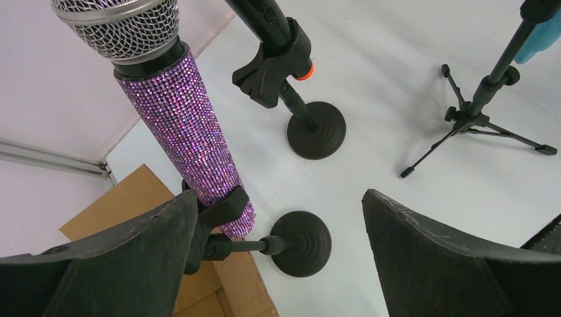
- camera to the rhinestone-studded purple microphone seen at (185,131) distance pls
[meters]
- approx. 0.168 meters
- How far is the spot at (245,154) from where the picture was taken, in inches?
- approx. 22.7 inches
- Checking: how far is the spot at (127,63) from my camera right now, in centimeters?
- approx. 13.2 centimeters
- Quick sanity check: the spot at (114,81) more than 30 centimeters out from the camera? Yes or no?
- yes
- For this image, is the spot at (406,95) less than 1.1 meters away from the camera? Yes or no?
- yes
